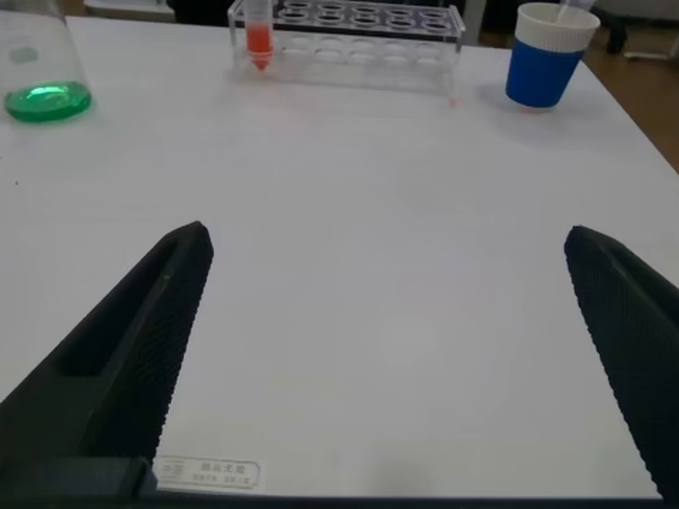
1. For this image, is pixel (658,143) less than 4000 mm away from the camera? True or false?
True
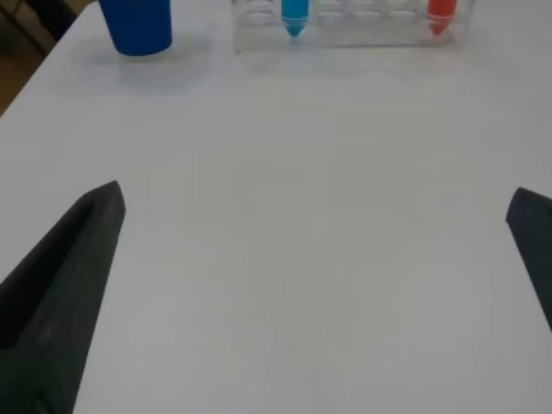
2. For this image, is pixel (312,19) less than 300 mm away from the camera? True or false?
False
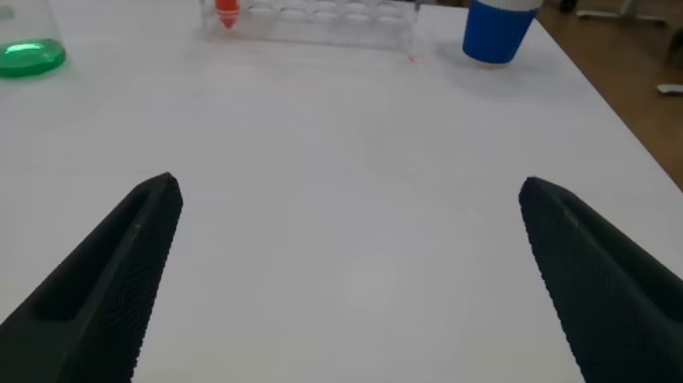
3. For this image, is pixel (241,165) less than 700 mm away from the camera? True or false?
True
